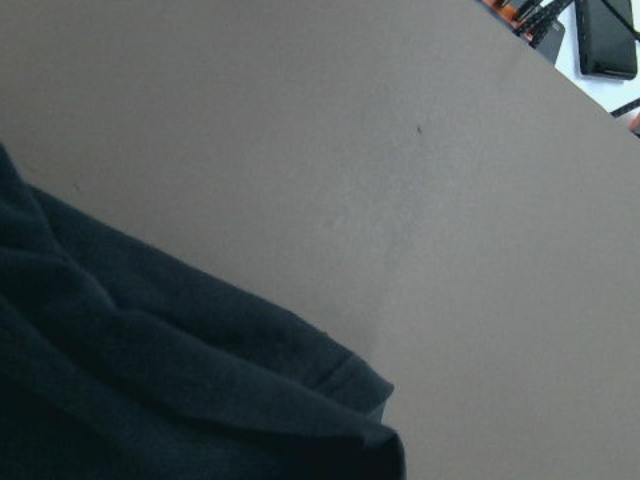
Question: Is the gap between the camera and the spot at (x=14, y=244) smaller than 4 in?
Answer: Nope

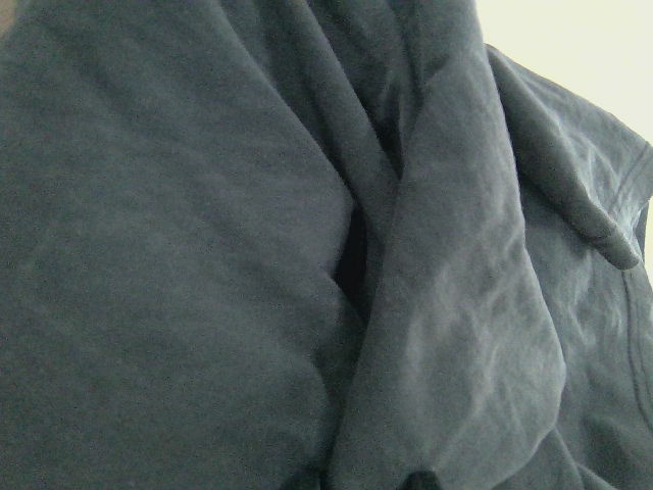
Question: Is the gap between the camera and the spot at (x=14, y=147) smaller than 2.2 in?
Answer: Nope

